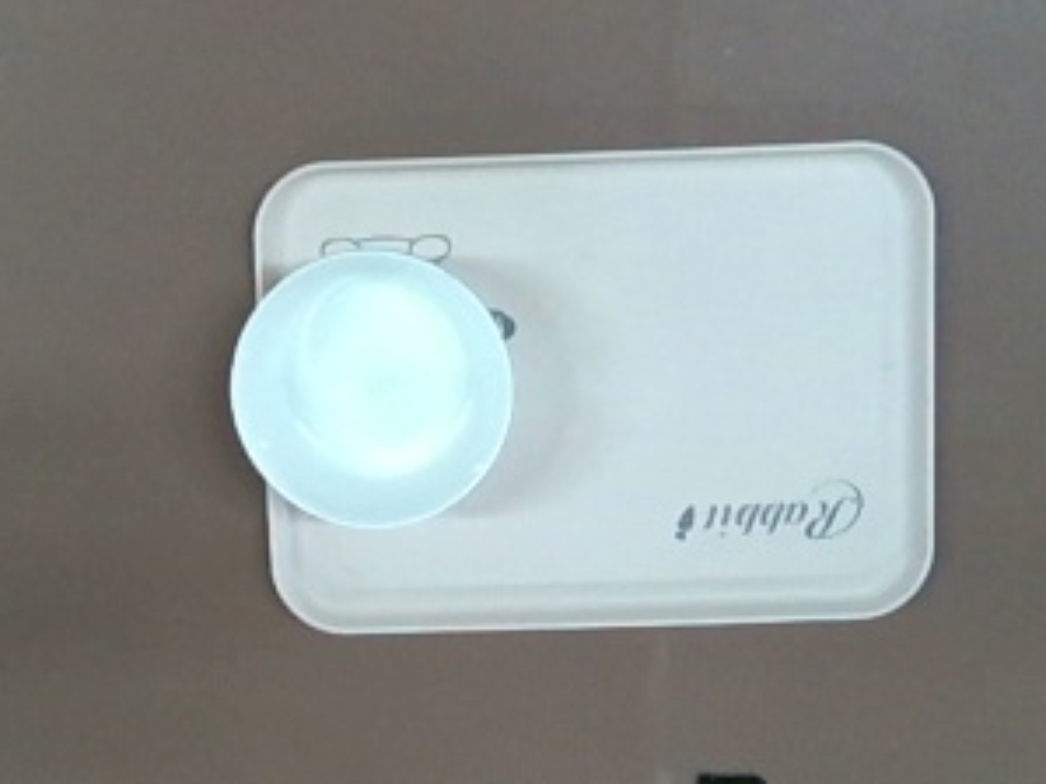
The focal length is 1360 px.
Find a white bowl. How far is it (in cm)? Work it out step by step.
Location: (369, 390)
Edges: (232, 390), (512, 390)
Span in pixels = 512 − 232 = 280 px
True span ≈ 12.0 cm
Depth = focal length × true span / span in pixels = 1360 × 12.0 / 280 = 58.3 cm
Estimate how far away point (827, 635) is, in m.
0.635
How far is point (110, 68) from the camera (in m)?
0.619
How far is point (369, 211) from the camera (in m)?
0.621
